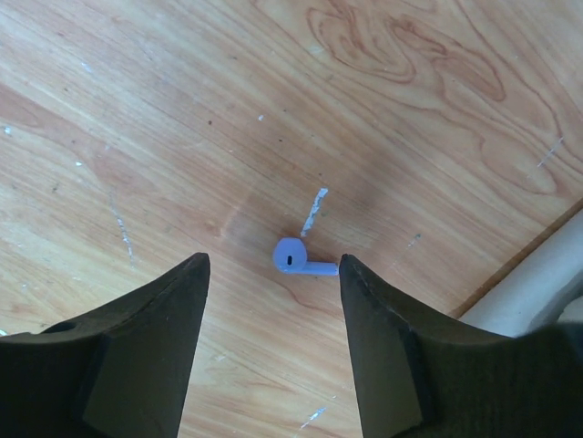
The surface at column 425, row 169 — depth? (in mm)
about 152 millimetres
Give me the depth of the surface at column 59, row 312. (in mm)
about 189 millimetres
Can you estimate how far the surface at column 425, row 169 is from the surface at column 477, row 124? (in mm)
about 26 millimetres
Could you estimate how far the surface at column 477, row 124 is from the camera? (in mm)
about 143 millimetres
